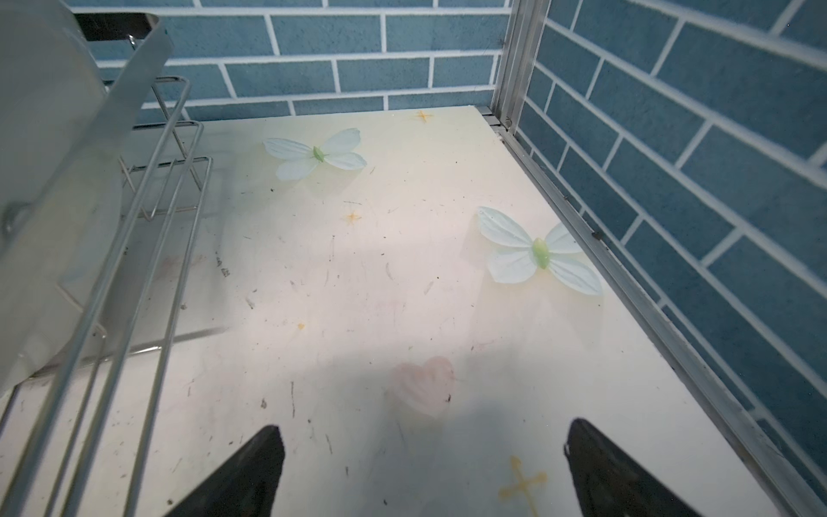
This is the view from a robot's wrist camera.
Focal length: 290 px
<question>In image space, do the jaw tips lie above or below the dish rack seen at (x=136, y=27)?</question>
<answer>below</answer>
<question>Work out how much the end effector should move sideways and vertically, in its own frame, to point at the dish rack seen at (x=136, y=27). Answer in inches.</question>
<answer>left 7.5 inches / up 5.4 inches</answer>
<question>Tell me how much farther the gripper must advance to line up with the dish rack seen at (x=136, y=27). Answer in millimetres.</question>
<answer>187 millimetres</answer>
